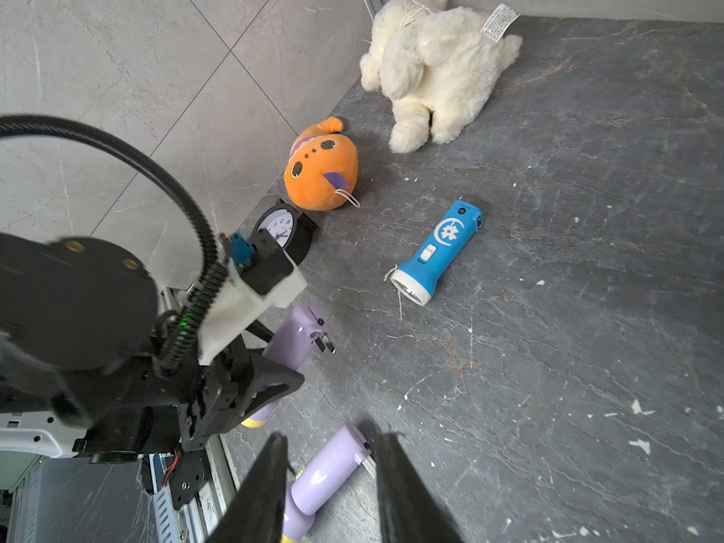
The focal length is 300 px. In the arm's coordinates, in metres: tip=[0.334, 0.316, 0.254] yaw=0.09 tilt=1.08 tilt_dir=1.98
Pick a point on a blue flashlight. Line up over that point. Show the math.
Blue flashlight: at (437, 254)
Spot straight below the gripper: (468, 457)
Offset right in the picture: about 0.011 m, after correcting for the viewing angle (in raw pixels, the point is left of the landing spot)
Offset up in the picture: about 0.176 m
Picture right, in the arm's axes = (cos(yaw), sin(yaw)) = (cos(0.09), sin(0.09)) = (0.996, 0.090)
Picture up, in the arm's axes = (-sin(yaw), cos(yaw)) = (-0.090, 0.996)
Move = offset right * picture right + offset up * picture up = 0.011 * (0.996, 0.090) + 0.176 * (-0.090, 0.996) = (-0.005, 0.176) m
New position = tip + move = (0.334, 0.316) + (-0.005, 0.176) = (0.329, 0.492) m
Distance to move = sqrt((-0.005)^2 + 0.176^2) = 0.176 m
Lined up already (within 0.02 m)? 0.176 >= 0.02, so no
